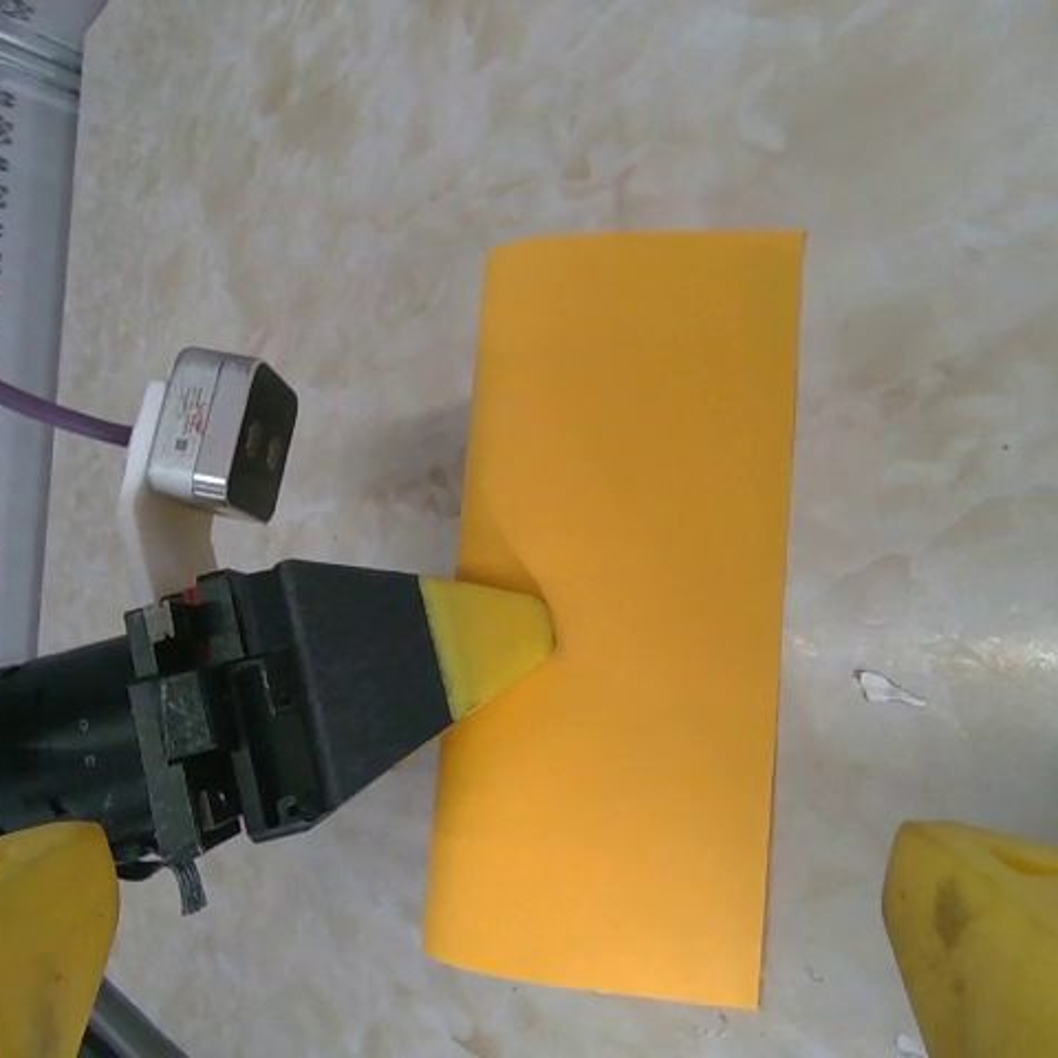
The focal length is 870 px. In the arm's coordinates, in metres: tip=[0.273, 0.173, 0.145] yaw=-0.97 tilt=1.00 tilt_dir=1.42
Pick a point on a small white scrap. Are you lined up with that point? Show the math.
Small white scrap: at (887, 691)
Where the gripper would land if it went straight down: (975, 770)
Offset right in the image ~ -0.018 m
Offset up in the image ~ 0.016 m
Image right, in the arm's axes = (cos(yaw), sin(yaw)) = (cos(-0.97), sin(-0.97)) = (0.565, -0.825)
Image up, in the arm's axes = (-sin(yaw), cos(yaw)) = (0.825, 0.565)
Move = offset right * image right + offset up * image up = -0.018 * (0.565, -0.825) + 0.016 * (0.825, 0.565) = (0.003, 0.024) m
Goal = tip + move = (0.273, 0.173) + (0.003, 0.024) = (0.276, 0.197) m
Length of the move = sqrt(0.003**2 + 0.024**2) = 0.024 m
Lined up (within 0.02 m)? 0.024 >= 0.02, so no
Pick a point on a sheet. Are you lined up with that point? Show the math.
Sheet: at (640, 662)
Where the gripper would land if it went straight down: (975, 770)
Offset right in the image ~ -0.071 m
Offset up in the image ~ 0.023 m
Image right, in the arm's axes = (cos(yaw), sin(yaw)) = (cos(-0.97), sin(-0.97)) = (0.565, -0.825)
Image up, in the arm's axes = (-sin(yaw), cos(yaw)) = (0.825, 0.565)
Move = offset right * image right + offset up * image up = -0.071 * (0.565, -0.825) + 0.023 * (0.825, 0.565) = (-0.021, 0.072) m
Goal = tip + move = (0.273, 0.173) + (-0.021, 0.072) = (0.252, 0.245) m
Length of the move = sqrt((-0.021)**2 + 0.072**2) = 0.075 m
Lined up (within 0.02 m)? 0.075 >= 0.02, so no
